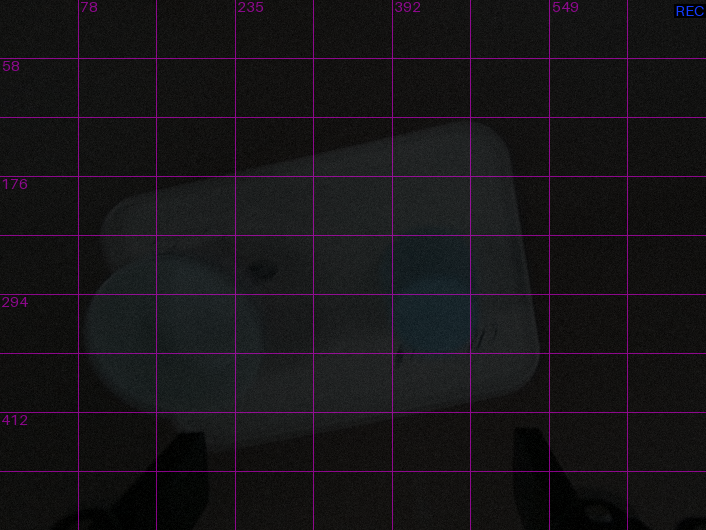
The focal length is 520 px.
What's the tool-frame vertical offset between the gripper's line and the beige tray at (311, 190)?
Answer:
8.2 cm up.
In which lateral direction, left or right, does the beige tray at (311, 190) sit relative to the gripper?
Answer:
Left.
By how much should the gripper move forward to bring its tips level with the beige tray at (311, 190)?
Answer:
22.5 cm.
